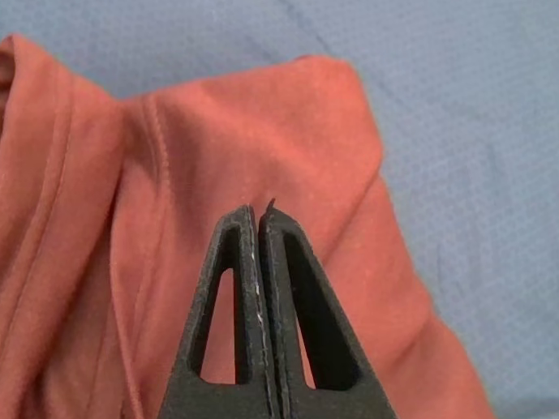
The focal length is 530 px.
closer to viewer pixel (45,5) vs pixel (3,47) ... pixel (3,47)
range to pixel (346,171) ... 22.2 centimeters
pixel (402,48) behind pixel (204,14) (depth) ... 5.4 centimeters
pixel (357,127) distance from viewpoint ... 23.6 centimeters
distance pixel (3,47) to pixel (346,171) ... 14.8 centimeters
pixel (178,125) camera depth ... 23.4 centimeters
